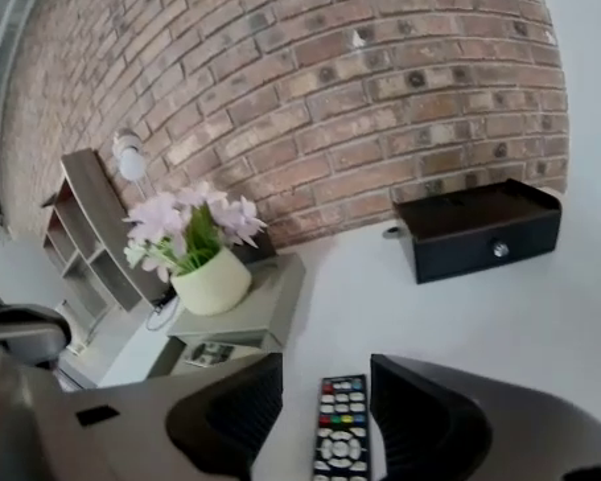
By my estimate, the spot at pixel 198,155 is 487 mm from the camera.
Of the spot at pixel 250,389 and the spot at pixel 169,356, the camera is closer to the spot at pixel 250,389.
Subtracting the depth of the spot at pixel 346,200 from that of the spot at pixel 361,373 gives -284 mm.
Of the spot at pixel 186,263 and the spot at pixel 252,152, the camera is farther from the spot at pixel 252,152.
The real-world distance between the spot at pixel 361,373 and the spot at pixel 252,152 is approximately 482 mm.
